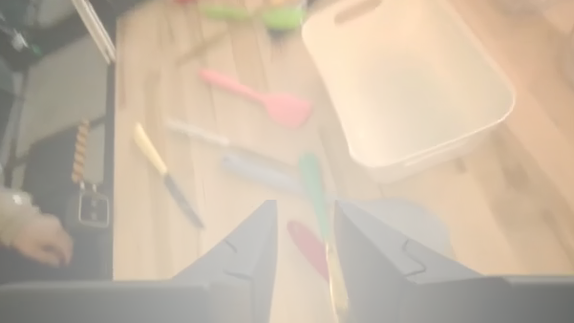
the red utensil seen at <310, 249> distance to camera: 13.0 inches
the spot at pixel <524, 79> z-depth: 12.7 inches
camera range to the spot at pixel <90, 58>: 24.2 inches
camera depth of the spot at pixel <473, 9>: 14.6 inches
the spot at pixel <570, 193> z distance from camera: 10.9 inches
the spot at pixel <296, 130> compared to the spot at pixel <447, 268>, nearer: the spot at pixel <447, 268>
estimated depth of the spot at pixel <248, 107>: 17.0 inches
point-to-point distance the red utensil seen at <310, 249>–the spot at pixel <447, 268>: 10.9 inches
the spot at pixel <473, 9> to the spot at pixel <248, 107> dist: 11.9 inches
